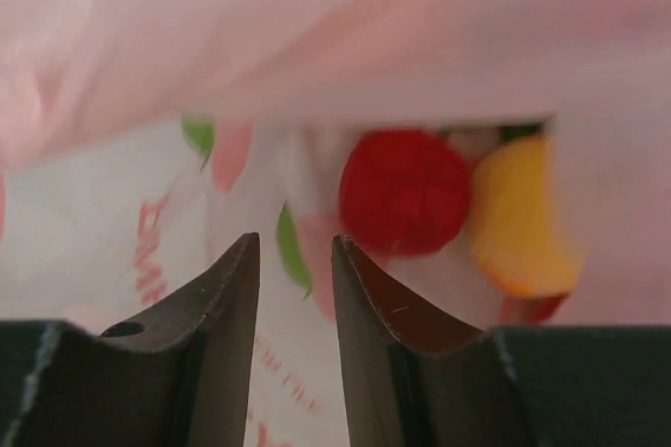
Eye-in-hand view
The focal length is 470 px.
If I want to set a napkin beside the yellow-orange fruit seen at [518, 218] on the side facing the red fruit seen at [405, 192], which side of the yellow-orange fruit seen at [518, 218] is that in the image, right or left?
left
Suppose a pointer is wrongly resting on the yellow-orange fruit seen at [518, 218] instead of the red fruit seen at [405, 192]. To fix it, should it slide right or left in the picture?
left
